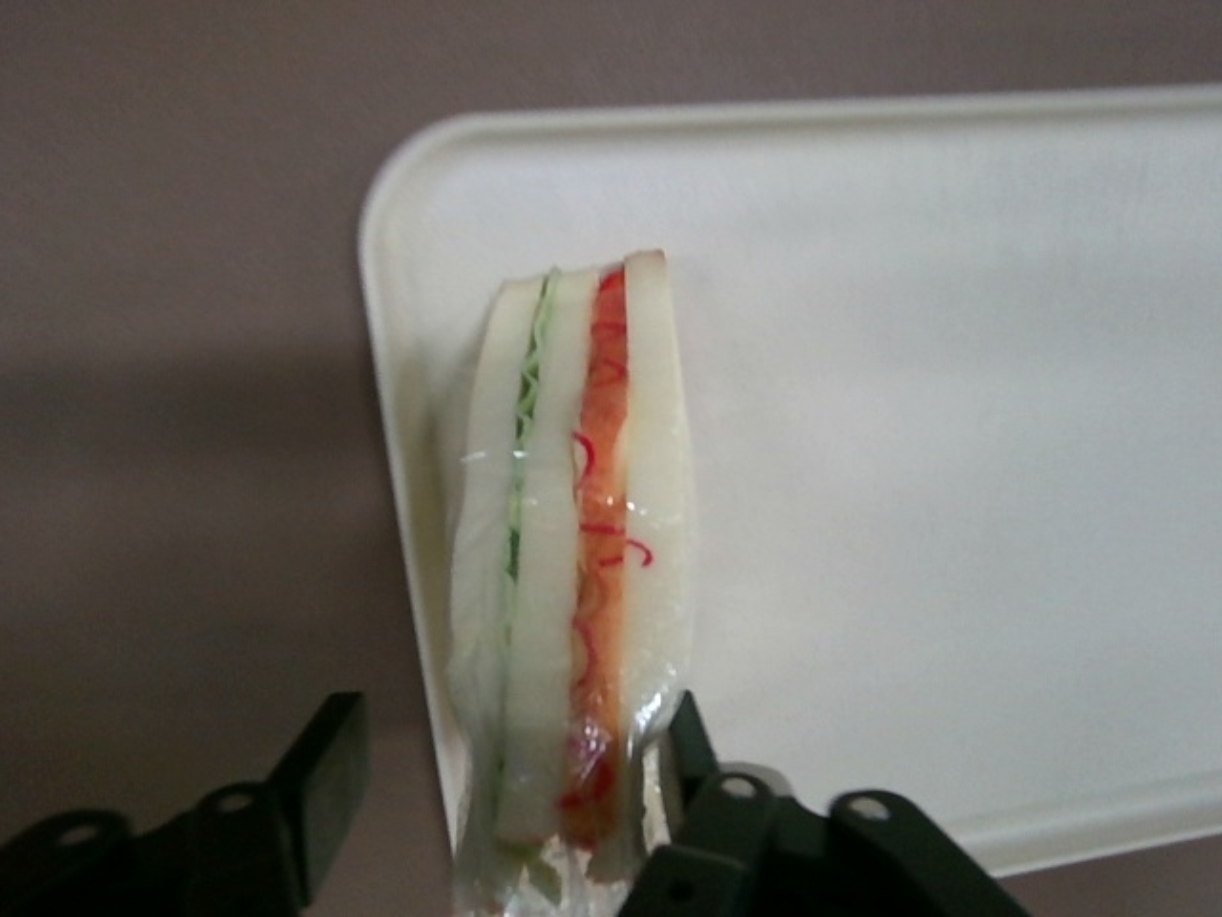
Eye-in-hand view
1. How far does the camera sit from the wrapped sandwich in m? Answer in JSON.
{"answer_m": 0.134}
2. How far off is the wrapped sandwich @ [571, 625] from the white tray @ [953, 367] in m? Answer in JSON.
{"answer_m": 0.161}
